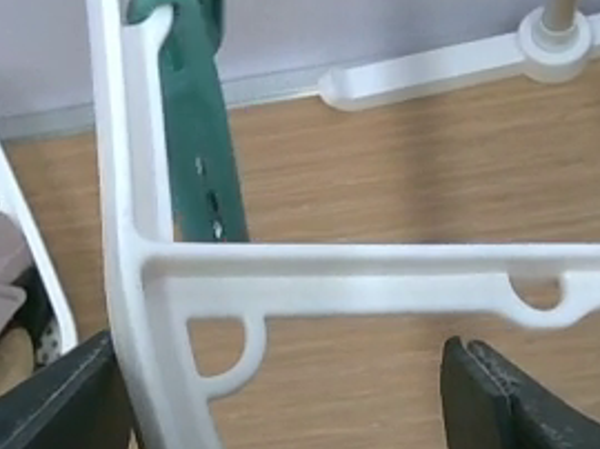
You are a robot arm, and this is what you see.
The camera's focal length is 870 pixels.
relative depth the spot at pixel (452, 225) wrt the spot at pixel (16, 441)	55.7 cm
relative depth the spot at pixel (27, 78) wrt the spot at pixel (5, 332)	12.9 cm
relative depth the spot at pixel (585, 125) wrt the spot at pixel (167, 292)	53.5 cm
distance the spot at pixel (16, 441) to the spot at pixel (5, 332)	54.6 cm
the spot at pixel (443, 32) depth estimate	71.7 cm
straight-line distance the spot at pixel (167, 292) to the spot at pixel (443, 32)	62.1 cm
the spot at pixel (27, 78) to the spot at pixel (585, 125) straight line	45.7 cm
